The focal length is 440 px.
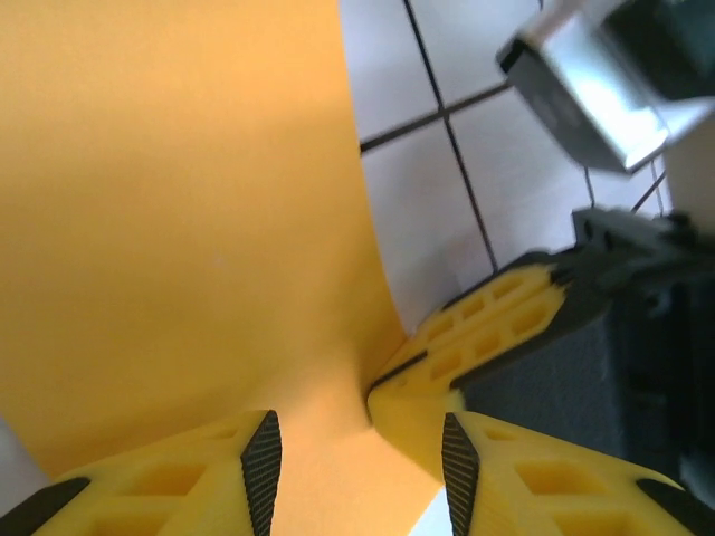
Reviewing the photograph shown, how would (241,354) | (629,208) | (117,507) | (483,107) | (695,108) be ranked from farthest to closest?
(629,208) → (483,107) → (241,354) → (695,108) → (117,507)

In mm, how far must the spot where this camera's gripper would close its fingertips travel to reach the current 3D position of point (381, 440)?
49

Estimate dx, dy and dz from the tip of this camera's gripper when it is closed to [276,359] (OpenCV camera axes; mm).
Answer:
(-22, -11, 23)

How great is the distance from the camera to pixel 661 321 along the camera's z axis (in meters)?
0.096

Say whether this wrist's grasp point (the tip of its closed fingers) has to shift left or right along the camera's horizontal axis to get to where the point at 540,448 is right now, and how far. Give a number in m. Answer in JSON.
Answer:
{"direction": "right", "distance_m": 0.029}

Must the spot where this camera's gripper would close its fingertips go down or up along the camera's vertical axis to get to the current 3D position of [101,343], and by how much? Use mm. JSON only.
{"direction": "up", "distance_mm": 19}

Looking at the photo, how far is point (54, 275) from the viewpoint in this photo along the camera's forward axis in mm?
86

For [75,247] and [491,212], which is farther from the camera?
[491,212]

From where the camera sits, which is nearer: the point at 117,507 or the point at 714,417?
the point at 117,507

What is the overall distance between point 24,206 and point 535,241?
186 mm

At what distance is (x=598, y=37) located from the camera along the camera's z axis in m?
0.086

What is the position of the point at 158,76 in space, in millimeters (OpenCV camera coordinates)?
(-45, -44, 100)

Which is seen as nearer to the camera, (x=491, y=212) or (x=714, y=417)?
(x=714, y=417)

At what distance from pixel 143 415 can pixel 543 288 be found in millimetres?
103

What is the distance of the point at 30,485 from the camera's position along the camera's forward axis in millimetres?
83

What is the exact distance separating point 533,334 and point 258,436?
2.54 inches

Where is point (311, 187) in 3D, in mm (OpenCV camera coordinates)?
(-13, -24, 125)

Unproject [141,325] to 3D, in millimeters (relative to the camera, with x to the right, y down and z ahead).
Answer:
(-47, 12, 96)

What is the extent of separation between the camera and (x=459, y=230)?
16.6cm

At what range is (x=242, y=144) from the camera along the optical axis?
11.3 cm

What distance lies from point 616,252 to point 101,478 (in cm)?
11.8

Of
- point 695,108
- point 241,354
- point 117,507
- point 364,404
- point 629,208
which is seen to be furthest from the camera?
point 629,208

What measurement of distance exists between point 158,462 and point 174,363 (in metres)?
0.034

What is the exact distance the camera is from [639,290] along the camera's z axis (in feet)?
0.305

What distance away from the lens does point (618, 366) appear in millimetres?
96

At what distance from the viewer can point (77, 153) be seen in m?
0.090
